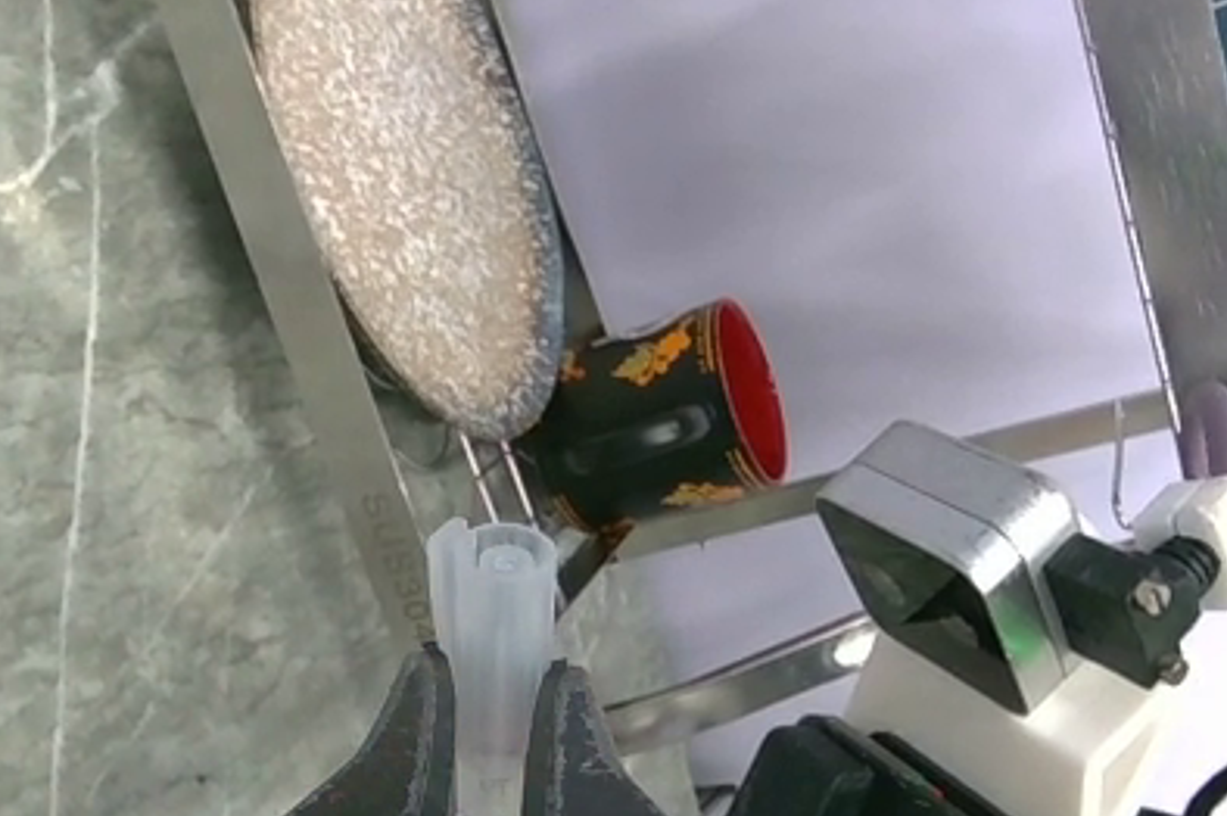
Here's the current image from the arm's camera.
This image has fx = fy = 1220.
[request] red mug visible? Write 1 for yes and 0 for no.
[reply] 1
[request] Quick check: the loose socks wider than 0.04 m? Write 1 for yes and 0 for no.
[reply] I can't spot any loose socks.
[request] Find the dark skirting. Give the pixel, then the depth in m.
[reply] I can't see the dark skirting here.
